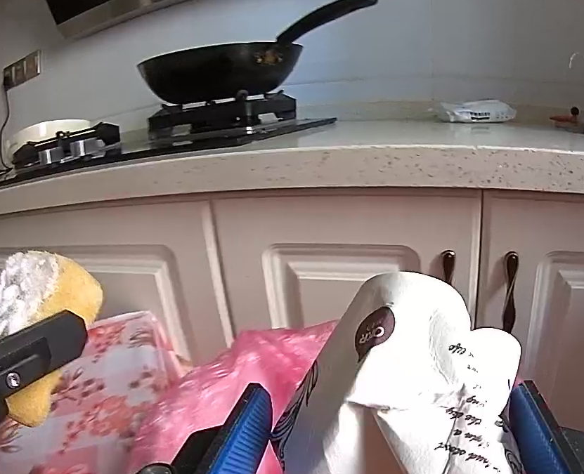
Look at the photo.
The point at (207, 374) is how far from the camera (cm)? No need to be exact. 28 centimeters
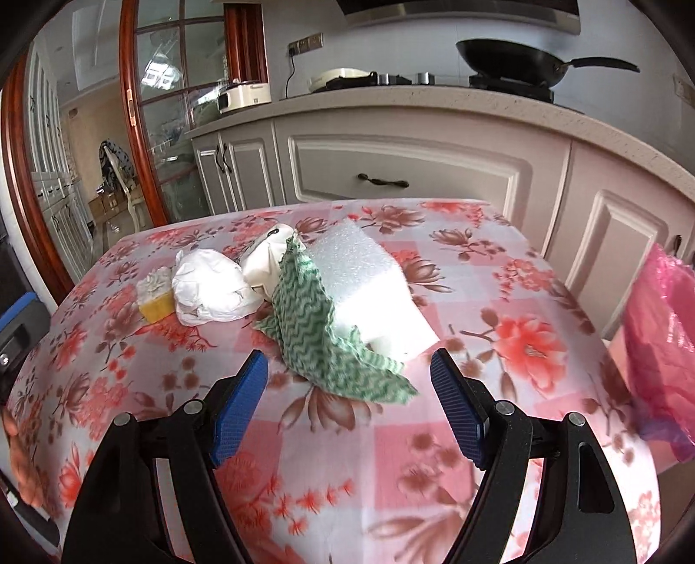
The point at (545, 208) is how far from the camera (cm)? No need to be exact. 36 centimeters
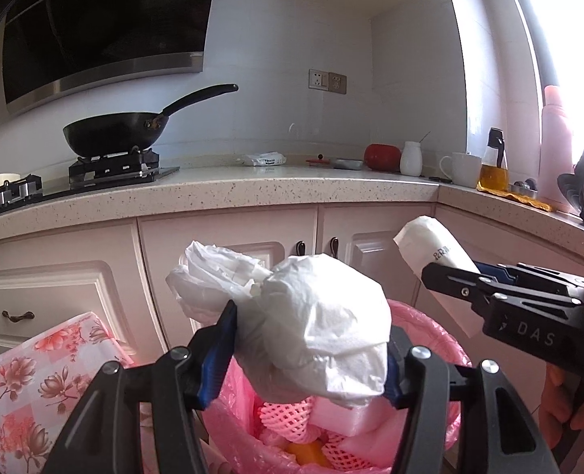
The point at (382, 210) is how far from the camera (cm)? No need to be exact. 45 centimeters
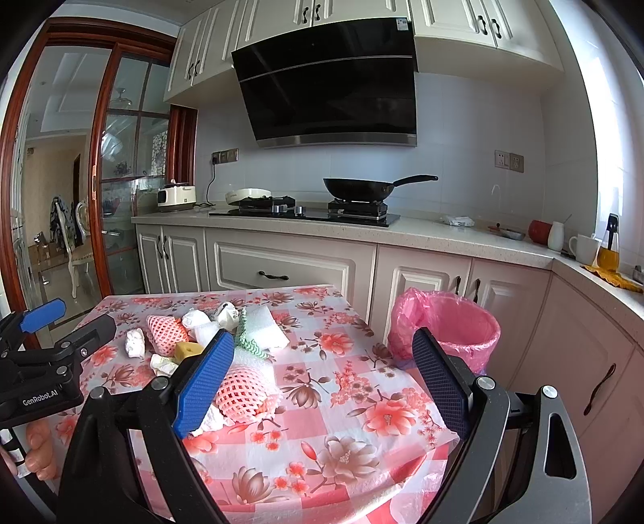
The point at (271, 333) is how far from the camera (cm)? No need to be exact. 44 centimeters
